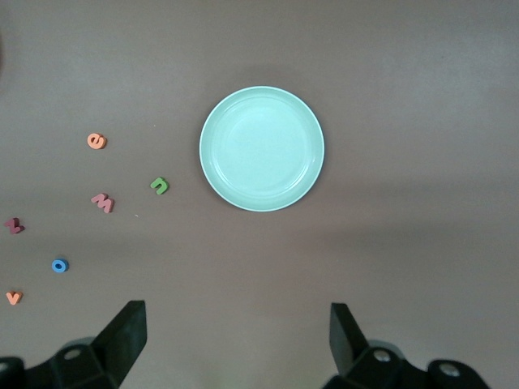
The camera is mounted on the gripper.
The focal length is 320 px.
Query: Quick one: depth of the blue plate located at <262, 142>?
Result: About 20.3 inches from the camera.
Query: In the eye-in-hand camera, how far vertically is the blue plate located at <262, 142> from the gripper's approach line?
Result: Offset is 4.2 inches up.
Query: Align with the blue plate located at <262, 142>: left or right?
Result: Pretty sure it's right.
